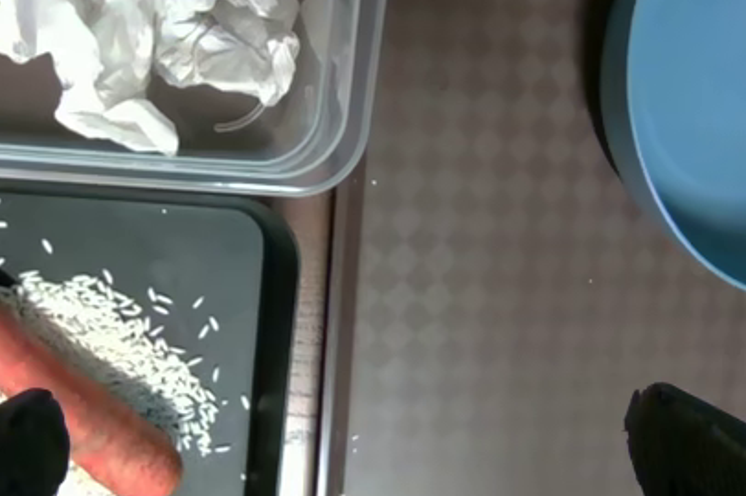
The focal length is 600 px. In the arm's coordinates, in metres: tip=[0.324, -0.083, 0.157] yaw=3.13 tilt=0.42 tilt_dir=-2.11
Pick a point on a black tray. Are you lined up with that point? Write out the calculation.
Black tray: pixel (197, 245)
Spot straight below the gripper: (254, 250)
Gap right in the image ≈ -0.023 m
Gap up in the image ≈ 0.003 m
Image right, in the arm's axes = (cos(yaw), sin(yaw)) = (cos(3.13), sin(3.13)) = (-1.000, 0.012)
Image up, in the arm's axes = (-sin(yaw), cos(yaw)) = (-0.012, -1.000)
Move = gap right × image right + gap up × image up = -0.023 × (-1.000, 0.012) + 0.003 × (-0.012, -1.000) = (0.023, -0.003) m
Goal = tip + move = (0.324, -0.083) + (0.023, -0.003) = (0.347, -0.086) m
Distance to move = √(0.023² + (-0.003)²) = 0.023 m
Lined up (within 0.02 m)? 0.023 ≥ 0.02, so no
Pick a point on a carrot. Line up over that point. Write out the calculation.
Carrot: pixel (124, 452)
Spot straight below the gripper: (254, 250)
Gap right in the image ≈ -0.051 m
Gap up in the image ≈ -0.073 m
Image right, in the arm's axes = (cos(yaw), sin(yaw)) = (cos(3.13), sin(3.13)) = (-1.000, 0.012)
Image up, in the arm's axes = (-sin(yaw), cos(yaw)) = (-0.012, -1.000)
Move = gap right × image right + gap up × image up = -0.051 × (-1.000, 0.012) + (-0.073) × (-0.012, -1.000) = (0.052, 0.072) m
Goal = tip + move = (0.324, -0.083) + (0.052, 0.072) = (0.376, -0.011) m
Distance to move = √(0.052² + 0.072²) = 0.089 m
Already lined up (within 0.02 m)? 0.089 ≥ 0.02, so no
